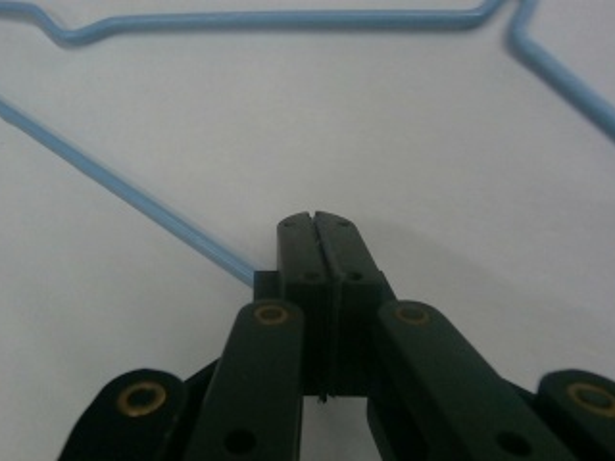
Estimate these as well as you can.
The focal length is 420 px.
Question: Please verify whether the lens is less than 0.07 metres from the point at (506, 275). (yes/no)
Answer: No.

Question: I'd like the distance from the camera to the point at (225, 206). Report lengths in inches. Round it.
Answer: The point at (225, 206) sits about 5 inches away.

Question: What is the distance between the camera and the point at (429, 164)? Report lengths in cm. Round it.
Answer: 12 centimetres from the camera.

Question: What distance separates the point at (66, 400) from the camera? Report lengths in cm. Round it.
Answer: I'd say 12 centimetres.

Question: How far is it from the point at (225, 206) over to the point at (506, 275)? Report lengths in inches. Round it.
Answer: Straight line: 3 inches.

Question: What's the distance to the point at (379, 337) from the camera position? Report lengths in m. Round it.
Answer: Close to 0.07 metres.

